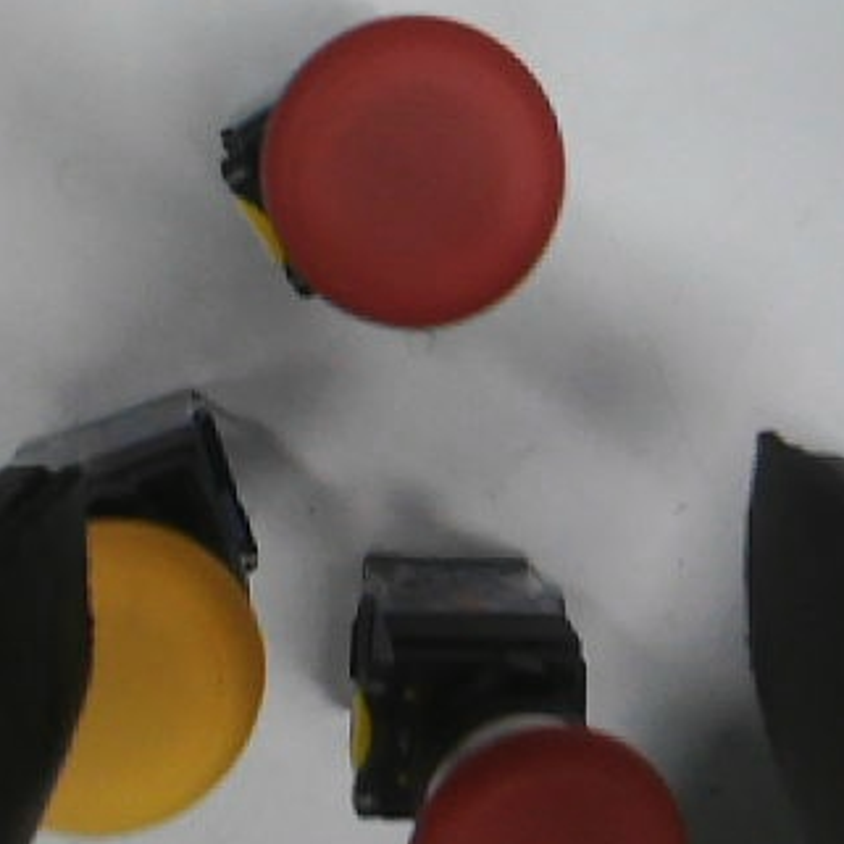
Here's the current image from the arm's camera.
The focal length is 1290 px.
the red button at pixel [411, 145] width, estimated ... 38 mm.
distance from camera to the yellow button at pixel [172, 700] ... 160 mm.
